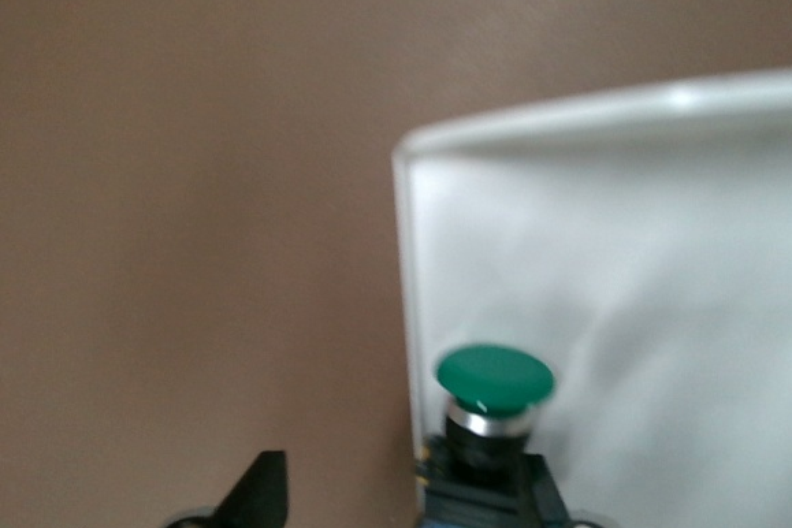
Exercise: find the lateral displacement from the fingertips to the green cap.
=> 2.8 cm to the right.
